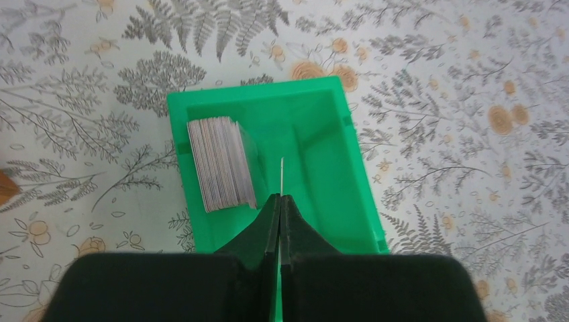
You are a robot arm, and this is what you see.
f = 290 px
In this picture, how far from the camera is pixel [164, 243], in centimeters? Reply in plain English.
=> The z-distance from the camera to pixel [164, 243] is 22.5 cm.
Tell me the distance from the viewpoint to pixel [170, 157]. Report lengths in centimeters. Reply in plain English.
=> From the lens, pixel [170, 157] is about 23.8 cm away.
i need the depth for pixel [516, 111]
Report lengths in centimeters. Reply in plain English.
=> Pixel [516, 111] appears at a camera distance of 37.9 cm.
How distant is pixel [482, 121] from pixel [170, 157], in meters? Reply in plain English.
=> Pixel [170, 157] and pixel [482, 121] sit about 0.364 m from each other.
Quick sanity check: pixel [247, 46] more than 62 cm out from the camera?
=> no
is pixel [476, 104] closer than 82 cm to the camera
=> yes
